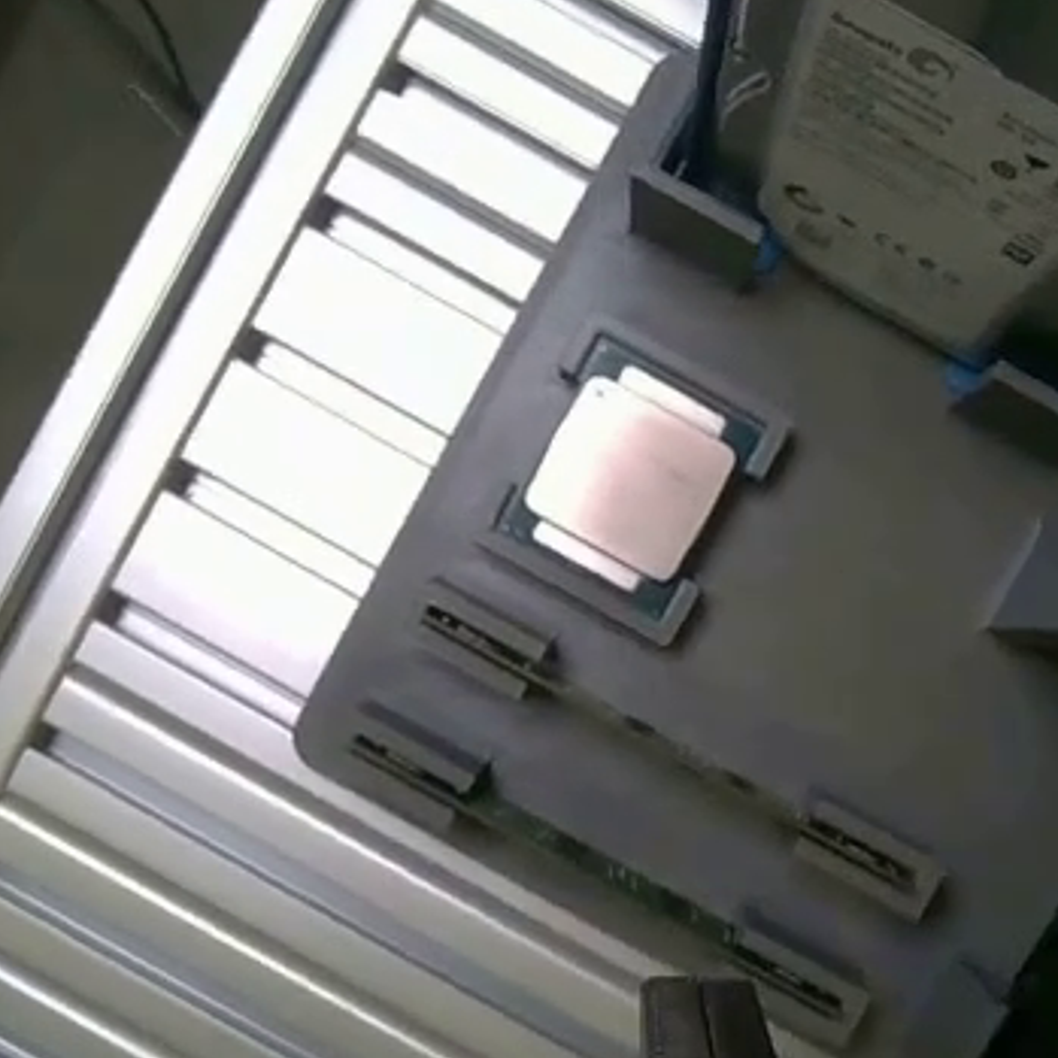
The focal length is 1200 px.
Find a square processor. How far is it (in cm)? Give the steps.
Pixel: (632, 480)
Endpoints: (555, 439), (708, 520)
Apparent size = √((708 - 555)² + (520 - 439)²) = 173 px
Real size ≈ 4.2 cm
Depth = focal length · real size / apparent size = 1200 · 4.2 / 173 = 29.1 cm
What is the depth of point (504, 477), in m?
0.306
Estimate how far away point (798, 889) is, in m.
0.309
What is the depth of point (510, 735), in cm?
31.0
